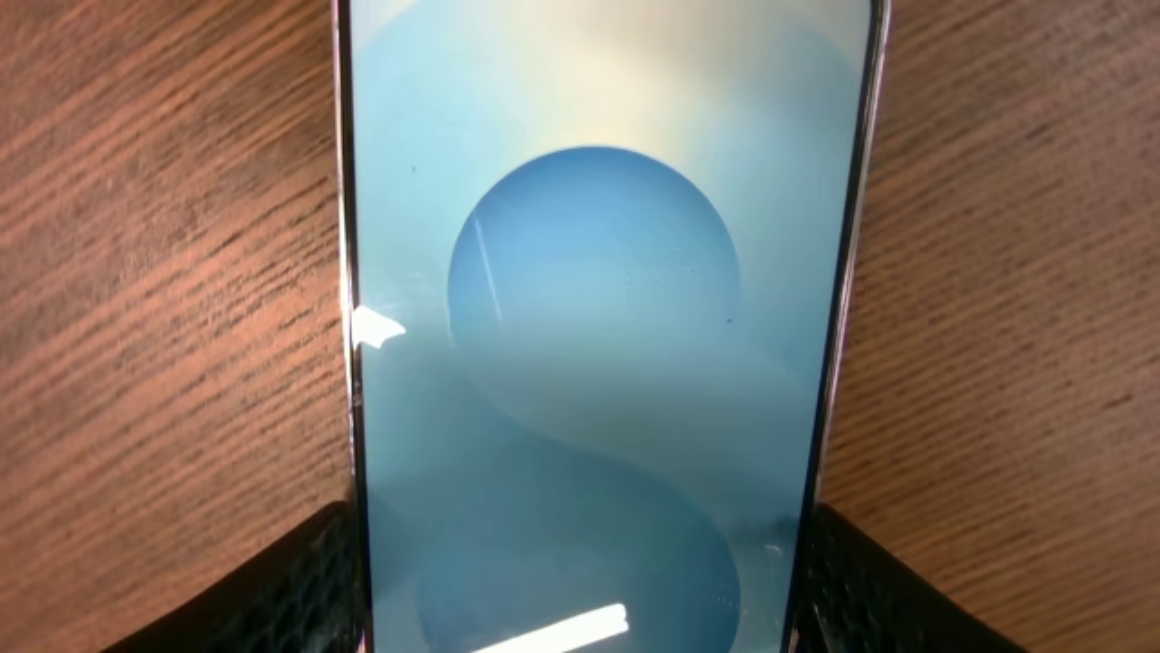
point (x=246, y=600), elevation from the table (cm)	3.5
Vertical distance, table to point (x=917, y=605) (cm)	3.5
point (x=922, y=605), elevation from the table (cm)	3.5
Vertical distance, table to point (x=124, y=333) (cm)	0.0
